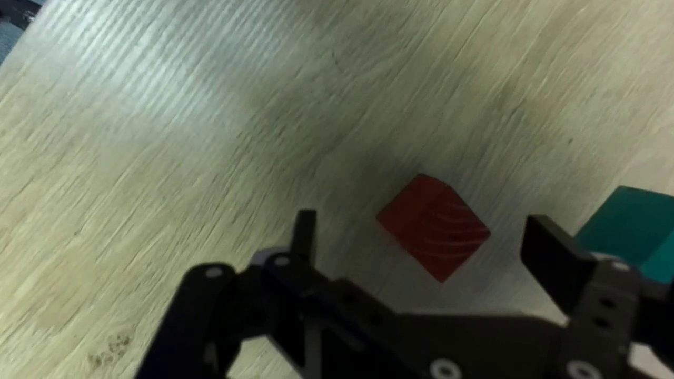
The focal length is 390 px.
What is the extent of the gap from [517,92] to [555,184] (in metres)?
0.065

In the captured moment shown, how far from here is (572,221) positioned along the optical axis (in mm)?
254

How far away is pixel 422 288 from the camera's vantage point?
0.242 m

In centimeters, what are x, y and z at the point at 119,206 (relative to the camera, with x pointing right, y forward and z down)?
(-11.4, 20.1, 0.8)

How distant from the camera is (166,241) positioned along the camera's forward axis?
0.682 feet

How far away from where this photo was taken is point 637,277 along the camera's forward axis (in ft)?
0.364

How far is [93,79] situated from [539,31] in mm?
244

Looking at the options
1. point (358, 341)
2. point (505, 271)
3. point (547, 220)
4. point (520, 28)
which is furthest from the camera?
point (505, 271)

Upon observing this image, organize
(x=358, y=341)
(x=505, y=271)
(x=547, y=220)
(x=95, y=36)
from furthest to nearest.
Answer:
(x=505, y=271) > (x=95, y=36) > (x=547, y=220) > (x=358, y=341)

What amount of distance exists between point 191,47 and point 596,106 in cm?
24.1

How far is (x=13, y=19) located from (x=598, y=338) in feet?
0.821

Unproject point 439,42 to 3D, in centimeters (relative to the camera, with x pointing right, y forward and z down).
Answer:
(5.6, 21.7, -8.4)

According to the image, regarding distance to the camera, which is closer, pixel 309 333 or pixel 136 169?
pixel 309 333

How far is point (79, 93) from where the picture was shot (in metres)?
0.188

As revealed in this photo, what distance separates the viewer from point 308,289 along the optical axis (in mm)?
100

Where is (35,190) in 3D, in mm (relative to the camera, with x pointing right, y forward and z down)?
(-151, 192, 0)

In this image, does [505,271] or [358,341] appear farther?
[505,271]

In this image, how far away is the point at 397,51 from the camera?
21.4 centimetres

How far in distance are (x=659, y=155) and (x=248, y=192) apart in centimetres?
26.8

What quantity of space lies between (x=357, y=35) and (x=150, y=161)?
5.02 inches

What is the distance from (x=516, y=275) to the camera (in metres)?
0.254

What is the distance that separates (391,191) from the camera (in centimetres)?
22.7

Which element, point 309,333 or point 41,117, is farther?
point 41,117
